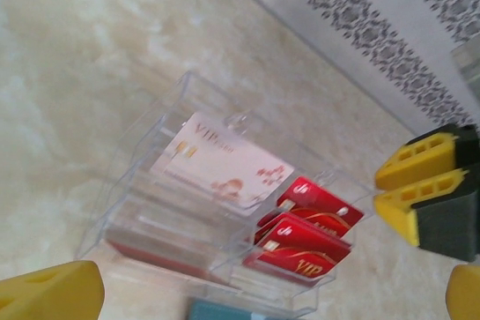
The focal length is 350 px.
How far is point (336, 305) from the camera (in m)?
0.373
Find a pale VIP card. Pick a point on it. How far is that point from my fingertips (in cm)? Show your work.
Where the fingertips would meet: at (274, 281), depth ≈ 9.4 cm
Pale VIP card: at (208, 156), depth ≈ 24.3 cm
Forward = object depth - fingertip depth = 24.3 - 9.4 = 14.9 cm
Right of the fingertips ≈ -4.5 cm
Down from the fingertips ≈ -3.3 cm
Straight-line distance = sqrt(forward^2 + right^2 + down^2) = sqrt(14.9^2 + (-4.5)^2 + (-3.3)^2) = 15.9 cm
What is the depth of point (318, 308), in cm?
35.2
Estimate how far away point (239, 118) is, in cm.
37.2
